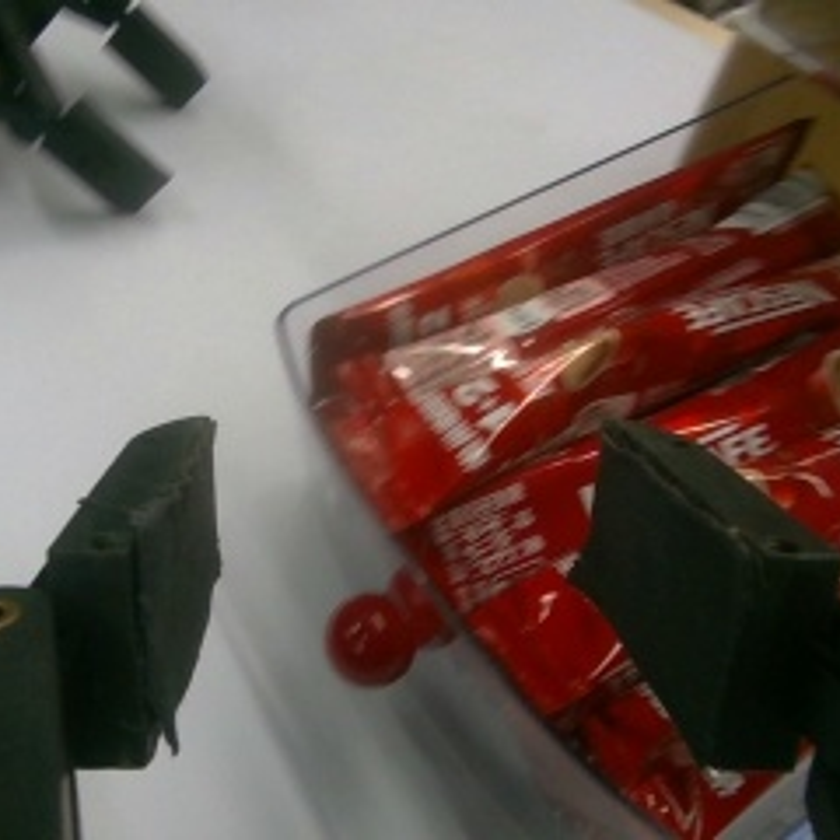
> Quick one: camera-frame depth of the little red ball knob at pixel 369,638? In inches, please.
5.4 in
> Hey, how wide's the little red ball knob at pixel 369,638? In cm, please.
1.5 cm
